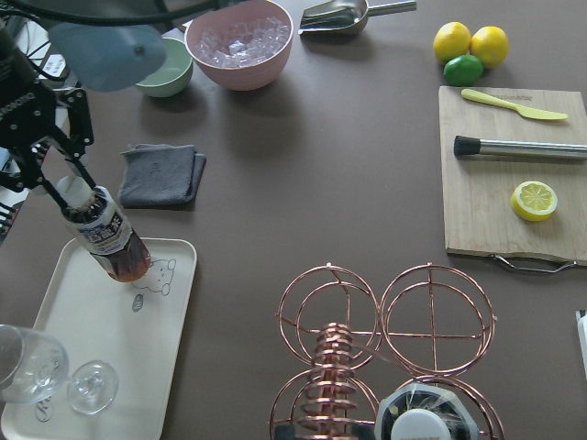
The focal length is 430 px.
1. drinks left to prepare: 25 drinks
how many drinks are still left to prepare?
there are 25 drinks left to prepare.
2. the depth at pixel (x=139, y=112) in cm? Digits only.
82.0
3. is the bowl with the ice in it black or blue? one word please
pink
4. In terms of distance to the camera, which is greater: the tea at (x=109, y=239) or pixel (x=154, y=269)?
pixel (x=154, y=269)
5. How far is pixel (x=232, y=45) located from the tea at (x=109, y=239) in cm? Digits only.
49.1
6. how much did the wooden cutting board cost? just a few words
can't tell from the photo
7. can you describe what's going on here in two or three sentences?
a gripper is holding a bottle of dark liquid over a tray that has a clear stemmed glass lying on it. around the table there's a bowl of ice, a metal scoop, a folded cloth, some citrus fruit and a wooden board with a knife on it. a copper-coloured wire rack stands at the bottom of the view.
